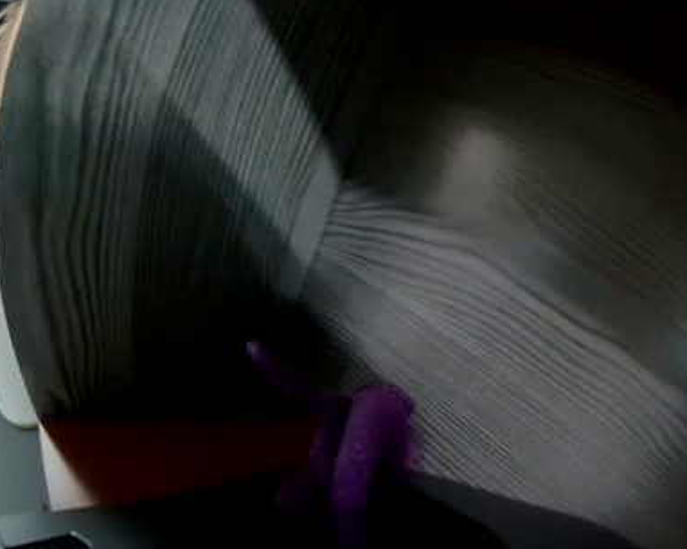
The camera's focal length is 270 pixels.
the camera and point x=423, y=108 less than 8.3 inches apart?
yes
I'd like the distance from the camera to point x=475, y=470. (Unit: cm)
Estimated at 8.8 centimetres.
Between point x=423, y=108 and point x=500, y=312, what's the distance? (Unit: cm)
roughly 9.0 centimetres
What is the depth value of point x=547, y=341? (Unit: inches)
Around 3.1 inches.
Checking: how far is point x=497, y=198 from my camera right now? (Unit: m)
Maybe 0.093 metres.
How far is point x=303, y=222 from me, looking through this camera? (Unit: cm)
13.1 centimetres from the camera.
